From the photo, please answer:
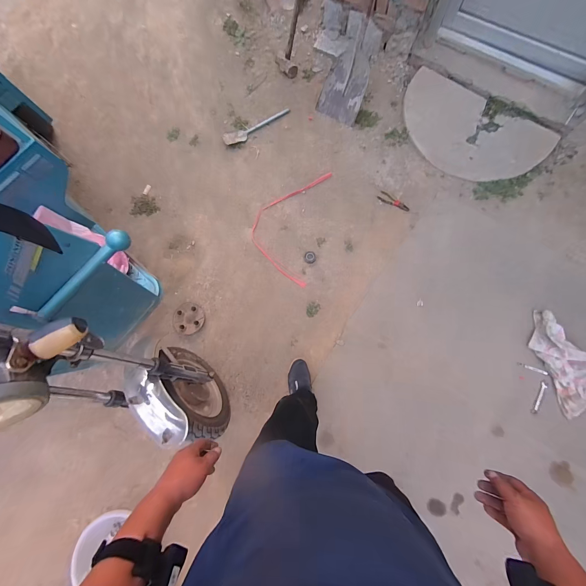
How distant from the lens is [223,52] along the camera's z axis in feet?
4.87

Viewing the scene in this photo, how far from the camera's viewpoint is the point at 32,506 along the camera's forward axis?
3.974ft

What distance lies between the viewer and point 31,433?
1237mm

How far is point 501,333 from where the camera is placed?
1199mm

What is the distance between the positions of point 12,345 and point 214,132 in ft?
4.50

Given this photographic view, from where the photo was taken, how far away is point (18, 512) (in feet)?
3.95

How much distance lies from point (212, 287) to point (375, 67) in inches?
60.35

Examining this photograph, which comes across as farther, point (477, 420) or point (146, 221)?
point (146, 221)

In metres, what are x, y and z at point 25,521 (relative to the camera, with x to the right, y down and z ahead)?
(-1.202, 1.026, 1.195)

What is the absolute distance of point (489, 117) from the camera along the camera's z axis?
1400 mm

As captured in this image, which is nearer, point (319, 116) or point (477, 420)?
point (477, 420)

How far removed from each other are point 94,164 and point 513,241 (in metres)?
2.23

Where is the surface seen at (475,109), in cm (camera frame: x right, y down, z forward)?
(96.7, -97.4, 140.8)

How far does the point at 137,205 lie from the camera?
4.553ft

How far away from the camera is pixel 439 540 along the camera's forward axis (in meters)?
1.01

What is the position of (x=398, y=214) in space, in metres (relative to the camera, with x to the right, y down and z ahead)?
(0.532, -0.397, 1.338)

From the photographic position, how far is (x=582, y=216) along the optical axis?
4.536 feet

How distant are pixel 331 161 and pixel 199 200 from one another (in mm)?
719

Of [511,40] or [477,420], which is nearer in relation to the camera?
[477,420]

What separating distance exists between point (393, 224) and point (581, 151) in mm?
1046

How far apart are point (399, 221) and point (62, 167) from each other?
137.3 cm
